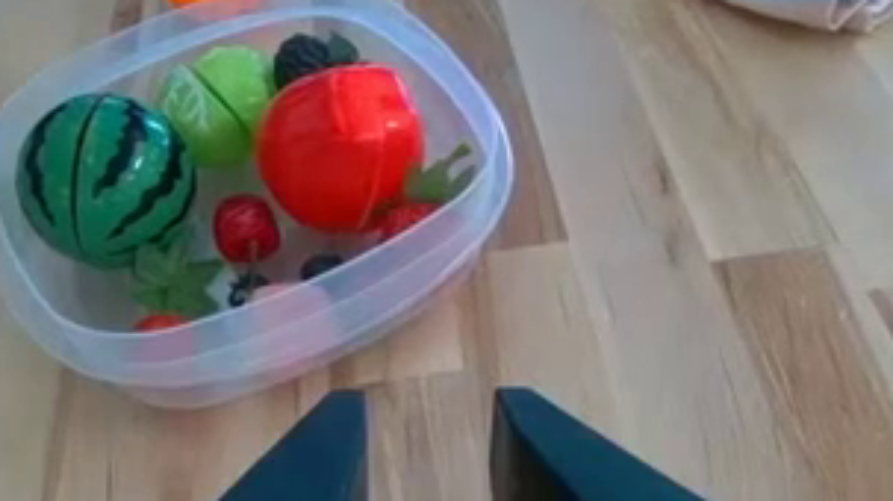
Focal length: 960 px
Query: Which sits closer to the frame's left border: the striped melon or the red apple?
Result: the striped melon
Query: Suppose the robot picks up the red apple, then the striped melon. Which way does its hand move between the picks, right or left?
Result: left
